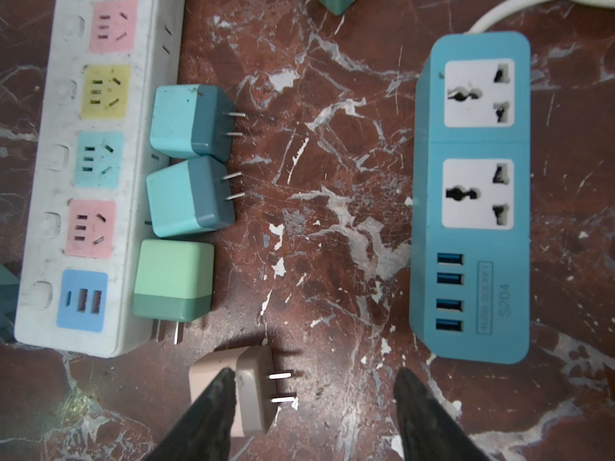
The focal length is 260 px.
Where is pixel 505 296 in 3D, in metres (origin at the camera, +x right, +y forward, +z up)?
(0.099, 0.127, -0.031)

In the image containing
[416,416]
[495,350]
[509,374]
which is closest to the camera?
[416,416]

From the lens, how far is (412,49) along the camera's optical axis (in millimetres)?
173

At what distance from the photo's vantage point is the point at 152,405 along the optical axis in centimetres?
18.6

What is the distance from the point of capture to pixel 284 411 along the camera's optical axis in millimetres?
170

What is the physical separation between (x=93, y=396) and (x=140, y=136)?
0.181m

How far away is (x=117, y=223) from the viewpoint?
166 mm

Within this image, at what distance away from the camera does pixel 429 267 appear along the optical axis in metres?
0.133

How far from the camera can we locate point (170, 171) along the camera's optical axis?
0.547ft

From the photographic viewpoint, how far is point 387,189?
16.9cm

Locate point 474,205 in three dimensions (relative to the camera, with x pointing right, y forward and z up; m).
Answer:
(0.086, 0.132, 0.012)

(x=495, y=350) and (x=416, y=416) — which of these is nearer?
(x=416, y=416)

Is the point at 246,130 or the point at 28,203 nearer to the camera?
the point at 246,130

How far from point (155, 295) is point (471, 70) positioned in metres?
0.217

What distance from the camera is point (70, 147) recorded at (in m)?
0.177

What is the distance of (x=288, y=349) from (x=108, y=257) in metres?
0.126

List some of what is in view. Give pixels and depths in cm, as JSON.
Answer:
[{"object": "blue socket block", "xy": [469, 148], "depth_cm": 13.4}, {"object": "small boxed label", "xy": [484, 297], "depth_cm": 12.8}]

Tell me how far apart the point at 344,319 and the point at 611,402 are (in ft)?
0.503
